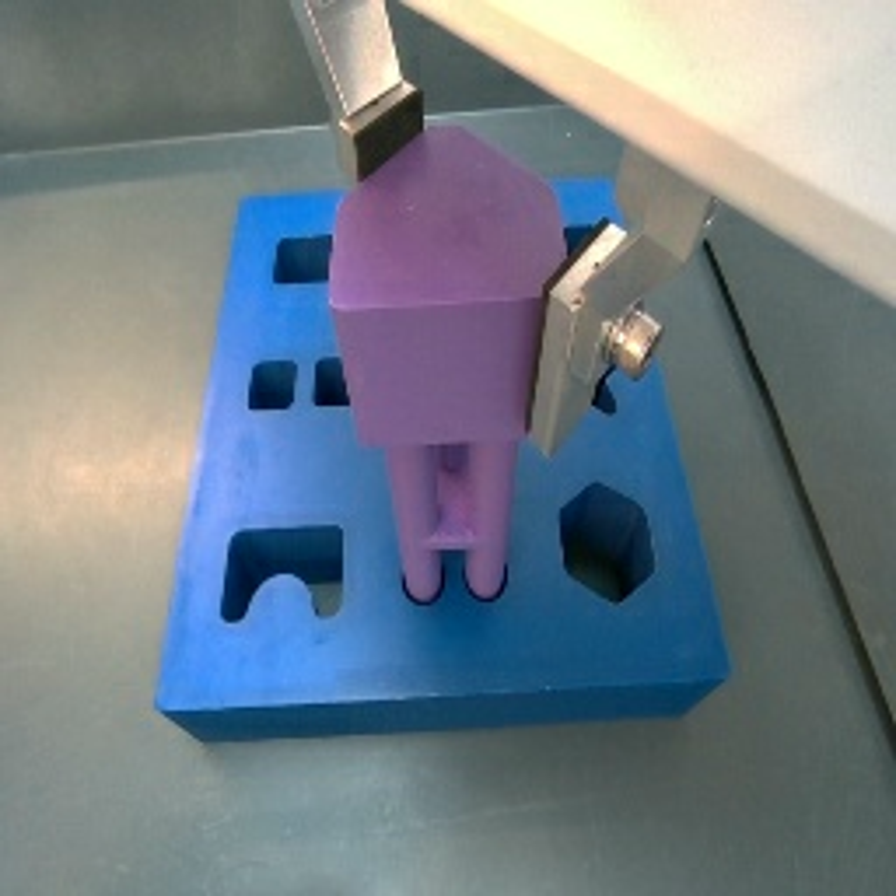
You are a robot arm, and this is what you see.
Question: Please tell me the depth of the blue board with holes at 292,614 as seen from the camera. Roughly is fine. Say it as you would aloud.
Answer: Twenty-two centimetres

